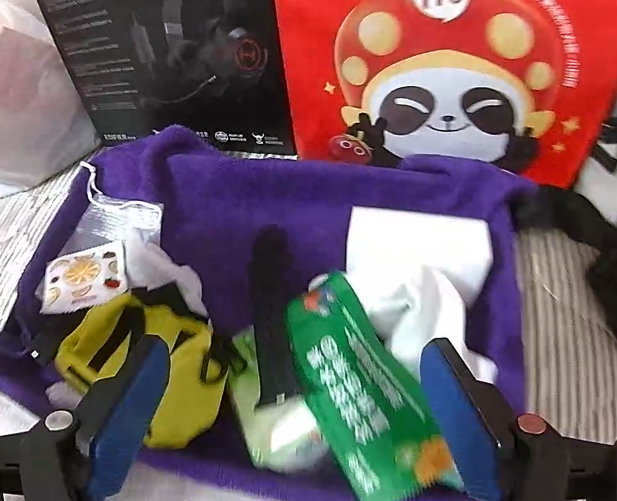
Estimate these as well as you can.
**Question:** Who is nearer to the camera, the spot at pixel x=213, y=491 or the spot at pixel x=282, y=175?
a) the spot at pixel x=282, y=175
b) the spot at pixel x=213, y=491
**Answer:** b

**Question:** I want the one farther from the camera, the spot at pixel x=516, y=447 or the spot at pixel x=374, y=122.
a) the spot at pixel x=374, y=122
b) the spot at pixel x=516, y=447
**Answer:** a

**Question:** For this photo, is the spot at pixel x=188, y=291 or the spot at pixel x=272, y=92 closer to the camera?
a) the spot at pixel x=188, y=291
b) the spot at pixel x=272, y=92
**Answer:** a

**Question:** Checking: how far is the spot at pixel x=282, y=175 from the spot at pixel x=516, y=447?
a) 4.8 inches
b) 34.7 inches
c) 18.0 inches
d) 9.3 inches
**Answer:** d

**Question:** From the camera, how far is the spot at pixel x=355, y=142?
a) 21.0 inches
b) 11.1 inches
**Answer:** b

